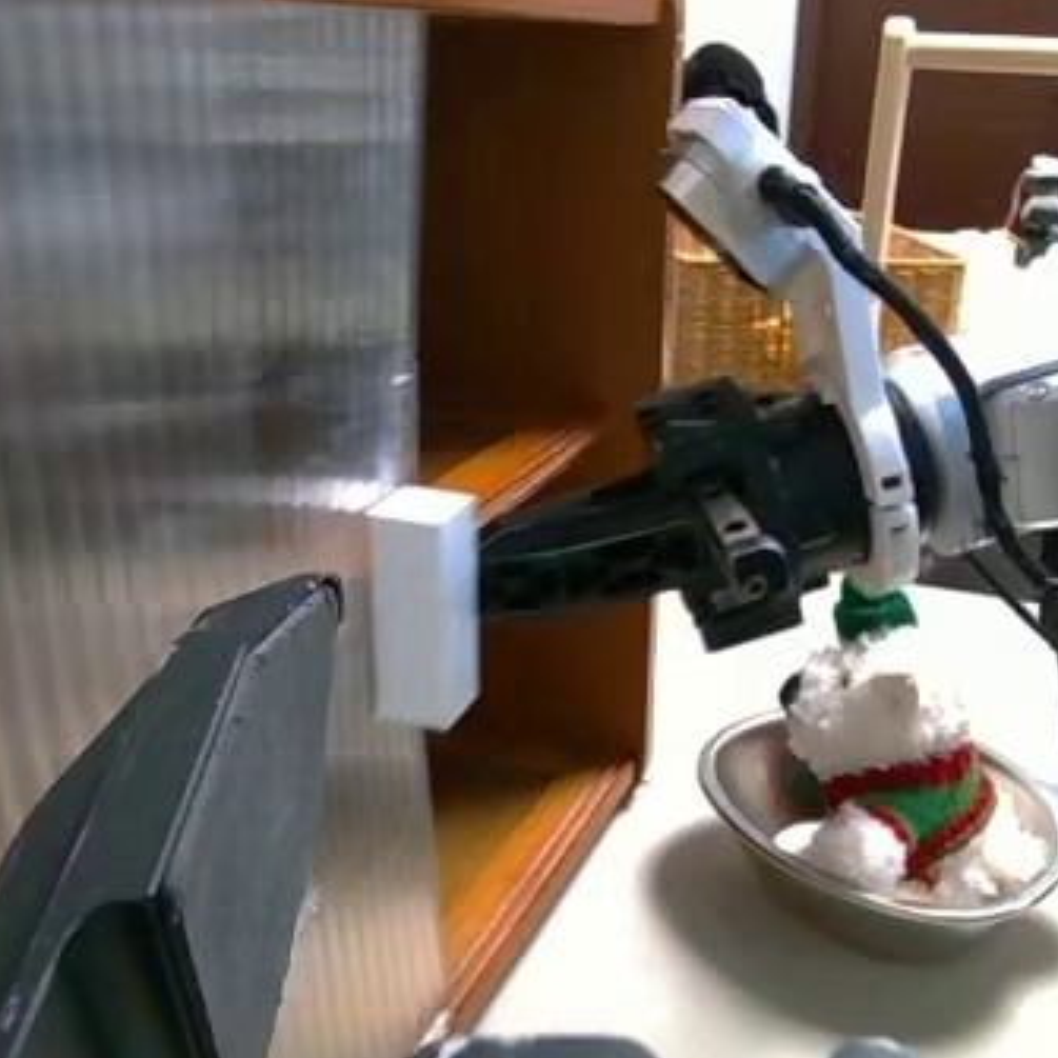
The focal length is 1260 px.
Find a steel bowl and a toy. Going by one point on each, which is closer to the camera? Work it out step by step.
Steel bowl: pixel (759, 787), depth ~ 48.2 cm
Toy: pixel (914, 829), depth ~ 42.8 cm
Compare the depths: 42.8 < 48.2
Closer to the camera: toy
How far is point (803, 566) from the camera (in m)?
0.348
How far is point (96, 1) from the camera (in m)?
0.193
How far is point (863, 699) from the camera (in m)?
0.432
